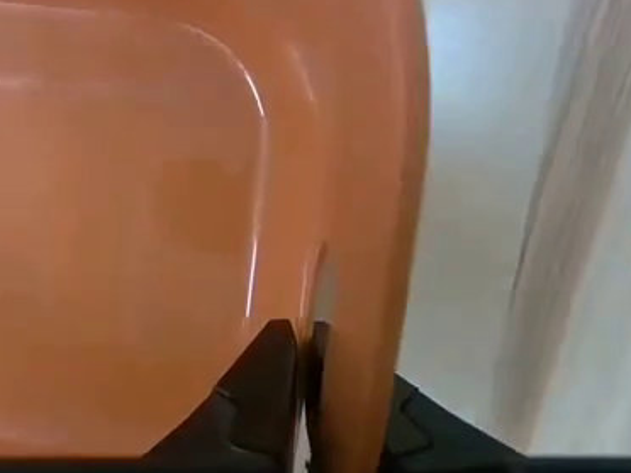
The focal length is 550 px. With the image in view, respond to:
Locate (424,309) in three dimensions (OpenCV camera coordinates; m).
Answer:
(0.034, 0.023, 0.180)

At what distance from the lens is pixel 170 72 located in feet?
0.525

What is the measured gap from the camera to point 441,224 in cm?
17.4

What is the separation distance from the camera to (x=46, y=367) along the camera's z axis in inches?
6.86

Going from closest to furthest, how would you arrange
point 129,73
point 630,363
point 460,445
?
point 460,445, point 129,73, point 630,363

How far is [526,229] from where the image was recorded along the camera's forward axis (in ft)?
0.574

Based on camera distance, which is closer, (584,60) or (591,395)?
(584,60)

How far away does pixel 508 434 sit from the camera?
0.625 feet

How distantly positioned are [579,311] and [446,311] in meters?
0.040

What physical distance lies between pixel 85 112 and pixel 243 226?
60mm

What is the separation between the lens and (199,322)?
0.570ft

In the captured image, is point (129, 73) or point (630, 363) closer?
point (129, 73)

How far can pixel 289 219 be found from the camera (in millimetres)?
170

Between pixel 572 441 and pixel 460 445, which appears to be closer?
pixel 460 445

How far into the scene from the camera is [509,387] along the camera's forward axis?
0.187 meters

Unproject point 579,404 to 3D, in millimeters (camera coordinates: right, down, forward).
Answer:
(85, 55, 189)

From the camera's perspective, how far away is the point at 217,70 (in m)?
0.161

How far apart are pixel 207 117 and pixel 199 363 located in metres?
0.078

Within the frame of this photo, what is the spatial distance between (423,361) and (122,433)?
0.103m

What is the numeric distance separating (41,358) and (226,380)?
0.127 meters

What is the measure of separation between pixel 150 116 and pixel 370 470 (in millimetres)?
129

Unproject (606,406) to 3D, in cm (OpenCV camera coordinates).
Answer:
(9.4, 5.5, 18.9)

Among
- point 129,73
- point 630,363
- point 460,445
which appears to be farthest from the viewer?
point 630,363
